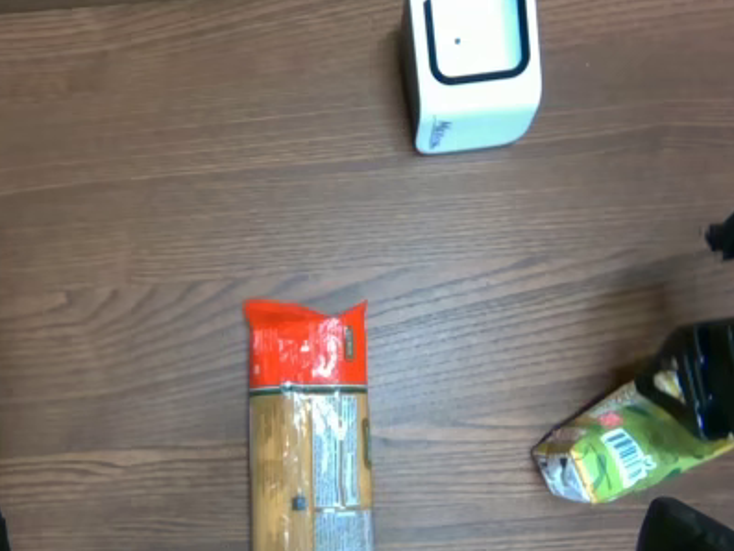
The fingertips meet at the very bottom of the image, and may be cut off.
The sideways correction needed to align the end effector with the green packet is 20 centimeters right.
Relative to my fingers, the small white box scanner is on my right.
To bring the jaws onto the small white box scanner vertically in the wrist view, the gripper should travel 8 centimeters up.
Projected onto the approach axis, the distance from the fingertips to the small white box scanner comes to 40 centimeters.
